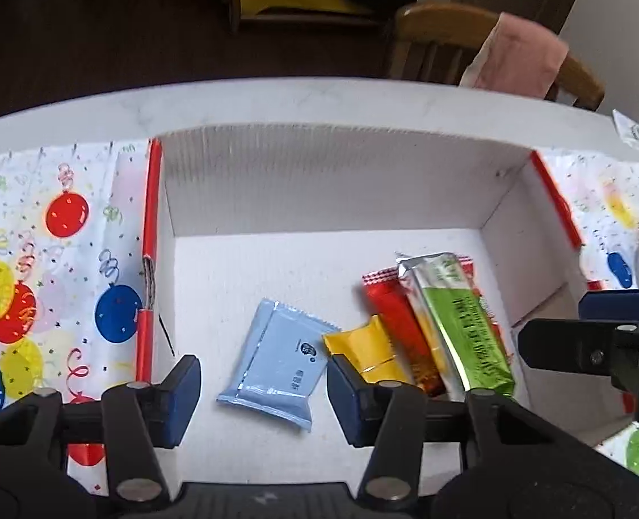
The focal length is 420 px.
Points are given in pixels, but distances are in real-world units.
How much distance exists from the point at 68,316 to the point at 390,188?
260 millimetres

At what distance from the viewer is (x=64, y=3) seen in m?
1.830

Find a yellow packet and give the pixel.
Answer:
(363, 354)

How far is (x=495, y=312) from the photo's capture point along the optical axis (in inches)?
13.40

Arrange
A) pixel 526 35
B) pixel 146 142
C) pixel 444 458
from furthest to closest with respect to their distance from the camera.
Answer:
pixel 526 35, pixel 146 142, pixel 444 458

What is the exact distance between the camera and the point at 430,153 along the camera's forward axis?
0.958 feet

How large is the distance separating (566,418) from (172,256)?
31.3 centimetres

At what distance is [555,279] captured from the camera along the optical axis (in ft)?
0.918

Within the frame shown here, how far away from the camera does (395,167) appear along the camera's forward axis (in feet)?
0.982

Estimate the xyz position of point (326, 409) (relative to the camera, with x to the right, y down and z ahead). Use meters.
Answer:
(0.006, 0.100, 0.274)

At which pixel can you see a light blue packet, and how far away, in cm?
(281, 362), 26.9 cm

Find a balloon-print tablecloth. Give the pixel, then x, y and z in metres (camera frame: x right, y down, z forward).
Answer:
[3, 294], at (-0.249, 0.028, 0.268)

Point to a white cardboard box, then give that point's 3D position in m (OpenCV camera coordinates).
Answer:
(326, 181), at (0.006, -0.056, 0.300)

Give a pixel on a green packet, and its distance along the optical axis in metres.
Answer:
(468, 323), 0.267 metres

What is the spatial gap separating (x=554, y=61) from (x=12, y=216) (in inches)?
34.10

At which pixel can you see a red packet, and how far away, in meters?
(400, 323), 0.290 meters

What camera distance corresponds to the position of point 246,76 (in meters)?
1.565

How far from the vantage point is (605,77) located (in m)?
0.860

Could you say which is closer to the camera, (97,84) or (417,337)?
(417,337)

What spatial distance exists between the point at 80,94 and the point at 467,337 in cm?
170.1

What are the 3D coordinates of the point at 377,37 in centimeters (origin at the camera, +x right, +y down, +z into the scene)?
(30.9, -108.1, 186.9)

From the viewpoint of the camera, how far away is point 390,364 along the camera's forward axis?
0.283m

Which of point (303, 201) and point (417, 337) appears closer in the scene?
point (417, 337)
